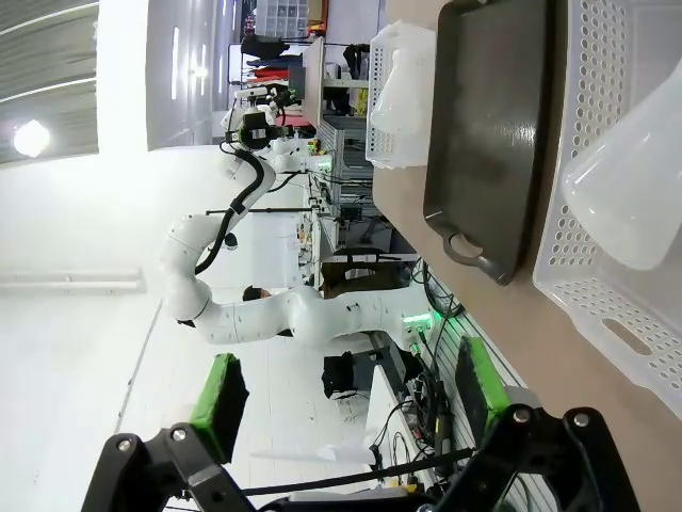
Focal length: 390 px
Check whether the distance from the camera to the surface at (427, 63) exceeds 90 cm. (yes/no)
no
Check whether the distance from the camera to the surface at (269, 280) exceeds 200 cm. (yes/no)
yes
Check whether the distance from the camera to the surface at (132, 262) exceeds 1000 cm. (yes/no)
no
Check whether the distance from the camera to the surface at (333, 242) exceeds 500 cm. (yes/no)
no
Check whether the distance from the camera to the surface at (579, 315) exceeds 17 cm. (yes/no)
yes
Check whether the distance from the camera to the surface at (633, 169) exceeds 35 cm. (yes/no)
no
